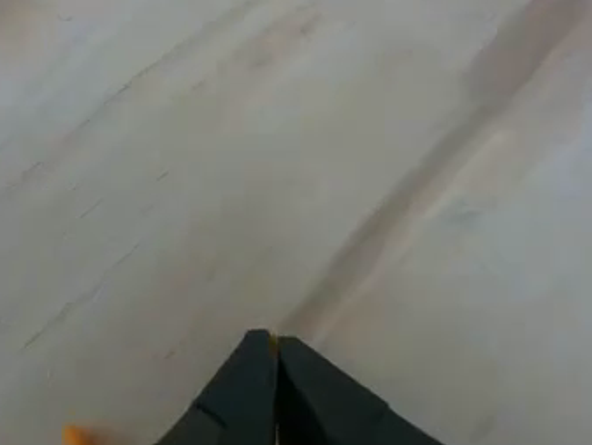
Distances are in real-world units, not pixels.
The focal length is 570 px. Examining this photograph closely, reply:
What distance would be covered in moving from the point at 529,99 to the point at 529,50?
0.033ft

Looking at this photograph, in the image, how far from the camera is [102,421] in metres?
0.103

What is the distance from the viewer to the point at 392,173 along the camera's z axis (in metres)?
0.116

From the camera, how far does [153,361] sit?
4.14 inches

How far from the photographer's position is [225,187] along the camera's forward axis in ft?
0.364

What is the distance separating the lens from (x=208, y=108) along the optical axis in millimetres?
112

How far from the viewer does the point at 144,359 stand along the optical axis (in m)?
0.105

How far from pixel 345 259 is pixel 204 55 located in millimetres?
49

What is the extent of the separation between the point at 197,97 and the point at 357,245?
0.043 meters

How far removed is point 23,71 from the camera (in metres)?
0.108

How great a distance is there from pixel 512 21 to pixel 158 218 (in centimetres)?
8.1

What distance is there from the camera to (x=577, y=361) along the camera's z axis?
4.57 inches

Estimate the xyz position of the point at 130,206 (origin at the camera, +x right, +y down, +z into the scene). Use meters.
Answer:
(-0.032, -0.003, 0.108)

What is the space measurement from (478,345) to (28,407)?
3.44 inches

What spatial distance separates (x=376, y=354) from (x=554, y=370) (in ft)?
0.114

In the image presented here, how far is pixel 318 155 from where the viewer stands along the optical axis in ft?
0.374

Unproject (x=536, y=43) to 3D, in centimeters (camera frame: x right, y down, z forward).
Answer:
(4.7, -3.5, 12.3)

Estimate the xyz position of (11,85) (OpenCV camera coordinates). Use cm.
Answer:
(-5.6, -2.7, 10.8)
